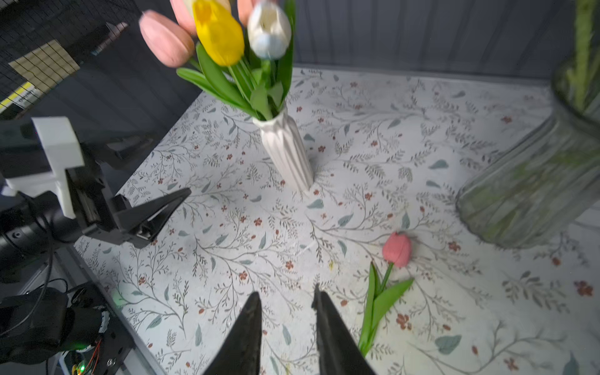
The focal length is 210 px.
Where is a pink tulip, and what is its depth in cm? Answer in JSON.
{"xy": [169, 42], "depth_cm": 18.9}
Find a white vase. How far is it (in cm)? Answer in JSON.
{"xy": [280, 134], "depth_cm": 30.1}
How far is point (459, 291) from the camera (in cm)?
28.1
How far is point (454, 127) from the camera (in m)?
0.39
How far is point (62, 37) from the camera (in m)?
0.37
